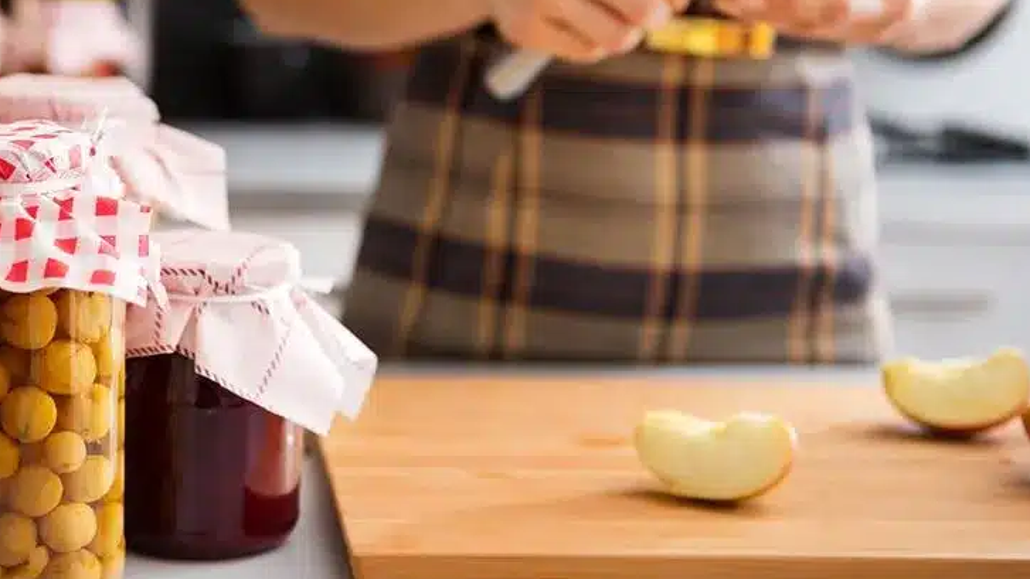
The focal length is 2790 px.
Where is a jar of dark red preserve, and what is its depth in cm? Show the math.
Position in the image: (228, 397)
Opposite edges: (197, 557), (259, 238)
Size in pixels = sqrt((259 - 197)^2 + (557 - 238)^2) = 325 px
Actual size ≈ 12.5 cm
Depth = focal length * actual size / size in pixels = 2790 * 12.5 / 325 = 107.3 cm
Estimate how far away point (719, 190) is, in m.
1.575
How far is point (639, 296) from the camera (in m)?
1.571
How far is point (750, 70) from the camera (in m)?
1.575
